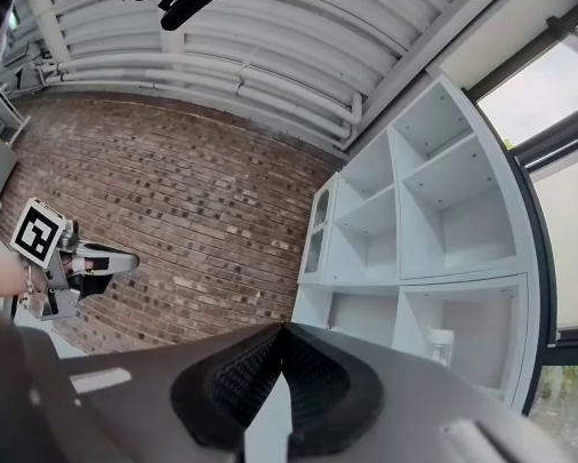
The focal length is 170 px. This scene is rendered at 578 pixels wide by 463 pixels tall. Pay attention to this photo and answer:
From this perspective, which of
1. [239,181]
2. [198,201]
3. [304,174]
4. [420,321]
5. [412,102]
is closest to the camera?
[420,321]

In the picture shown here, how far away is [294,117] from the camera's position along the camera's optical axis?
124.6 cm

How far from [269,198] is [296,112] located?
2.222ft

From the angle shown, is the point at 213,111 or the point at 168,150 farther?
the point at 213,111

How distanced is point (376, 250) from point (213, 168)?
1.126 m

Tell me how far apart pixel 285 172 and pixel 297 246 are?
1.876ft

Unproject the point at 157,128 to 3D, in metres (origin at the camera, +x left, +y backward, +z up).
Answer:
(1.008, -1.029, 0.809)

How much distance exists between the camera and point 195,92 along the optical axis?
3.476 ft

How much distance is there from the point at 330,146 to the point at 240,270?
1.300 m

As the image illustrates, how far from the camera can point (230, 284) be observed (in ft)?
3.124

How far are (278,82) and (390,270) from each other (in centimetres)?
129.1

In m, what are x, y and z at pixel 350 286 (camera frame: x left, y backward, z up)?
(-0.209, -0.554, -0.186)

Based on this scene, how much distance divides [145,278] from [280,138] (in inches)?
55.00

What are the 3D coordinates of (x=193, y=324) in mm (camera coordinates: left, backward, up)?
(539, -822, -520)

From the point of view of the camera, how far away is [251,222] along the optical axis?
1.094 metres

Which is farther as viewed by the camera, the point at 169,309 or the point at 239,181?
the point at 239,181

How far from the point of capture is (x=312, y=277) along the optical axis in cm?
80.8

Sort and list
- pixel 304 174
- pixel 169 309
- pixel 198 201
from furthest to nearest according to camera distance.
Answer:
pixel 304 174
pixel 198 201
pixel 169 309

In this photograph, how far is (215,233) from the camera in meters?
1.000

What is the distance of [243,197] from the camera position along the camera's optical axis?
3.673 ft

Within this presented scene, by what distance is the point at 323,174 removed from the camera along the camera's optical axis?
4.564 feet

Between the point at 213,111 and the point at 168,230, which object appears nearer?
the point at 168,230

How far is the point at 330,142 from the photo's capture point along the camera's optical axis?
133.4 centimetres
